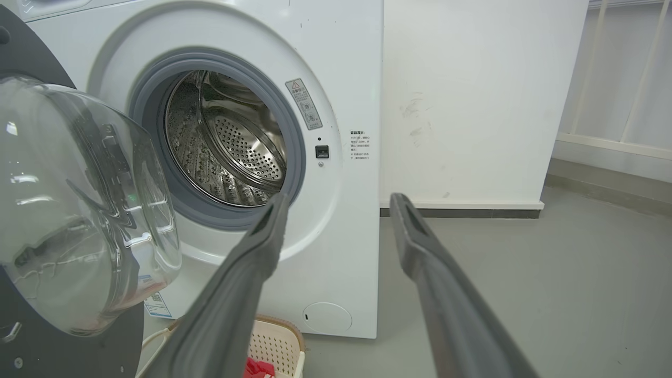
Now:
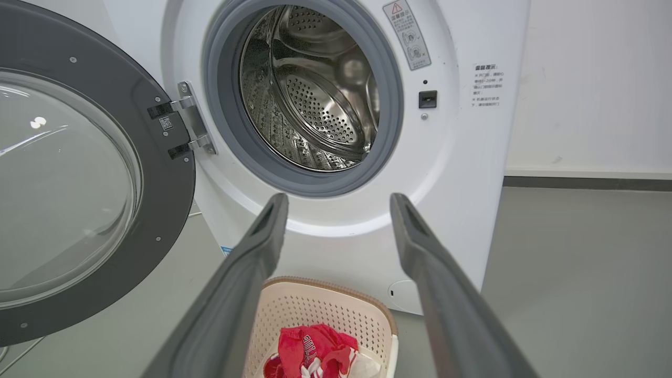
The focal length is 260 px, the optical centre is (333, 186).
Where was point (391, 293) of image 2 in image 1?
[306, 317]
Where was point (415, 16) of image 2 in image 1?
[308, 92]
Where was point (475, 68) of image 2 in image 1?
[350, 133]
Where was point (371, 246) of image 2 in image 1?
[286, 273]
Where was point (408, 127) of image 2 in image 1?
[309, 172]
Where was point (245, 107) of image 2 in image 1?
[170, 145]
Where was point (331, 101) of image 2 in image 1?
[257, 141]
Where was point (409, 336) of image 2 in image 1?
[320, 356]
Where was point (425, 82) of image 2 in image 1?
[319, 139]
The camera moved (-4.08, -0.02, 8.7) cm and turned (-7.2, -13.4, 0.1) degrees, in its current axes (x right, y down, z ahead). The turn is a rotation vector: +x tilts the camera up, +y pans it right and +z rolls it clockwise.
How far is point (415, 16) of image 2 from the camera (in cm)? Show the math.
Same point in image 1: (308, 92)
Lens distortion: small
With the camera's turn undone = (308, 92) rotated by (7.2, 13.4, -0.1) degrees = (369, 52)
Disparity in x = 369 - 415 = -46 px
Pixels from centre = 369 - 333 = 36 px
Depth = (focal length · move right - pixels from centre · move ahead) / disparity = (260 · (-4.08) - 36 · 8.7) / (-46) = (-1060.8 - 313.2) / (-46) = -1374 / (-46) = 29.9 cm
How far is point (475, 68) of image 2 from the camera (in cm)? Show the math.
Same point in image 1: (350, 133)
Lens distortion: small
With the camera's turn undone = (350, 133) rotated by (7.2, 13.4, -0.1) degrees = (415, 94)
Disparity in x = 415 - 475 = -60 px
Pixels from centre = 415 - 333 = 82 px
Depth = (focal length · move right - pixels from centre · move ahead) / disparity = (260 · (-4.08) - 82 · 8.7) / (-60) = (-1060.8 - 713.4) / (-60) = -1774.2 / (-60) = 29.6 cm
